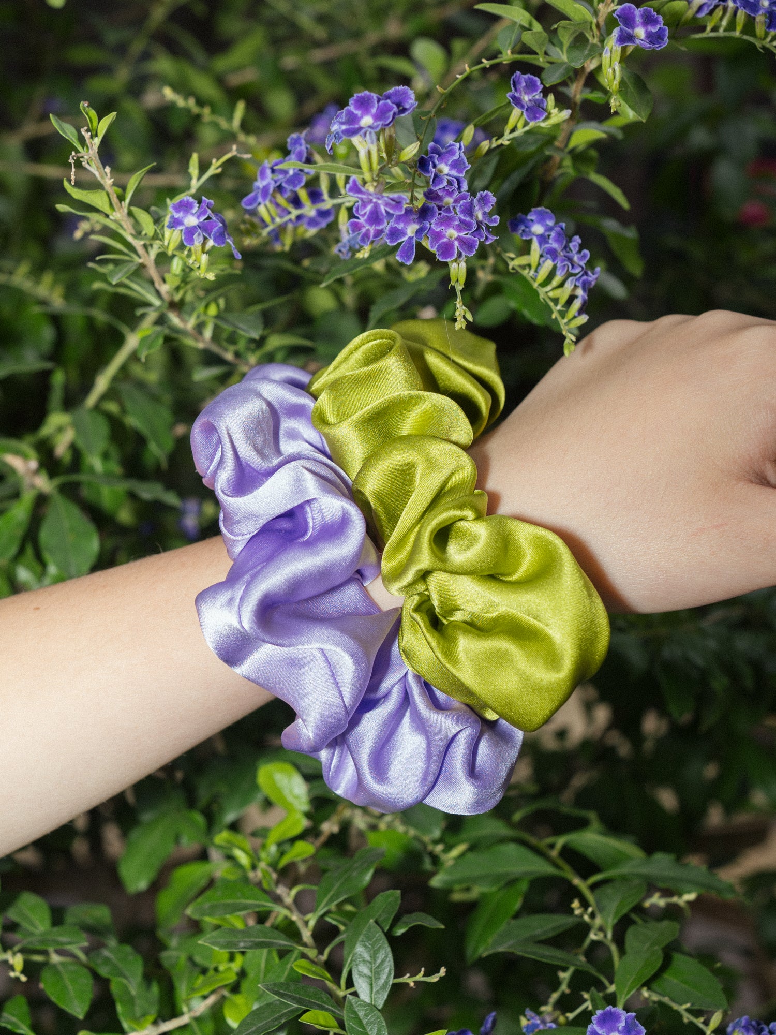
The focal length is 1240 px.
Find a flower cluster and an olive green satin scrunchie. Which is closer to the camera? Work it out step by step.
Flower cluster: at (287, 193), depth ~ 36.5 cm
Olive green satin scrunchie: at (444, 532), depth ~ 31.8 cm
Depths: 31.8 < 36.5
Closer to the camera: olive green satin scrunchie
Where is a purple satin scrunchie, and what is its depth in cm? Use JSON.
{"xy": [328, 611], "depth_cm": 31.5}
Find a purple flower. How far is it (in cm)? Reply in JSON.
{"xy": [199, 223], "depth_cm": 32.5}
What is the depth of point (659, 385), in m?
0.314
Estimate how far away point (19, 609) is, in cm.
32.7
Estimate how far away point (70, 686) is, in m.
0.314
